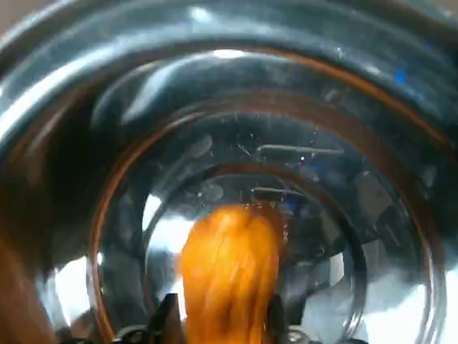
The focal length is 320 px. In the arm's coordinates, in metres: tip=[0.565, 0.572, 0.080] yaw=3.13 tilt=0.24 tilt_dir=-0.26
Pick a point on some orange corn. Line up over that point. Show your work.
Orange corn: at (224, 269)
Going straight down, the gripper lands at: (223, 307)
Offset right in the picture ≈ 0.008 m
Offset up in the picture ≈ 0.027 m
Picture right, in the arm's axes = (cos(yaw), sin(yaw)) = (cos(3.13), sin(3.13)) = (-1.000, 0.012)
Picture up, in the arm's axes = (-sin(yaw), cos(yaw)) = (-0.012, -1.000)
Move = offset right · picture right + offset up · picture up = 0.008 · (-1.000, 0.012) + 0.027 · (-0.012, -1.000) = (-0.008, -0.027) m
New position = tip + move = (0.565, 0.572) + (-0.008, -0.027) = (0.557, 0.545) m
Distance to move = √((-0.008)² + (-0.027)²) = 0.028 m
Lined up before the move (within 0.02 m)? 0.028 ≥ 0.02, so no
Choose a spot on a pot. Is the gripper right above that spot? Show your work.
Pot: at (370, 123)
Going straight down, the gripper lands at: (223, 307)
Offset right in the picture ≈ 0.073 m
Offset up in the picture ≈ 0.094 m
Picture right, in the arm's axes = (cos(yaw), sin(yaw)) = (cos(3.13), sin(3.13)) = (-1.000, 0.012)
Picture up, in the arm's axes = (-sin(yaw), cos(yaw)) = (-0.012, -1.000)
Move = offset right · picture right + offset up · picture up = 0.073 · (-1.000, 0.012) + 0.094 · (-0.012, -1.000) = (-0.074, -0.093) m
New position = tip + move = (0.565, 0.572) + (-0.074, -0.093) = (0.491, 0.479) m
Distance to move = √((-0.074)² + (-0.093)²) = 0.119 m
Lined up (within 0.02 m)? 0.119 ≥ 0.02, so no
